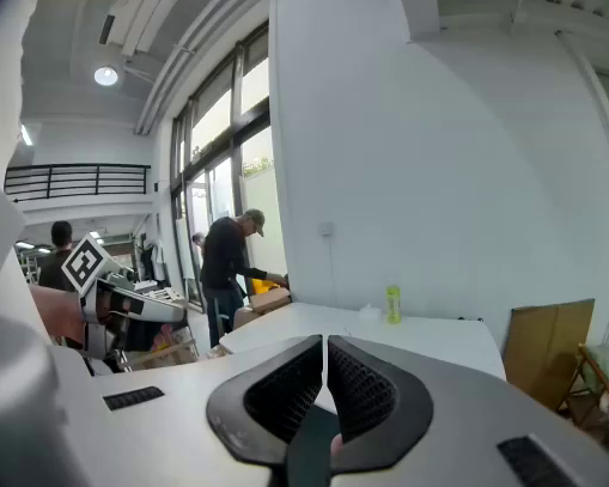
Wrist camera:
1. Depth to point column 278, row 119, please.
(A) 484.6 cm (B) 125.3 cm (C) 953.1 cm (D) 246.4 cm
(B)
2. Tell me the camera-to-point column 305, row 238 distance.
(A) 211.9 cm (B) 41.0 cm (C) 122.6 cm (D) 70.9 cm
(C)
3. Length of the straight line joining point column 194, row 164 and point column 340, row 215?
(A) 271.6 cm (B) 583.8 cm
(A)
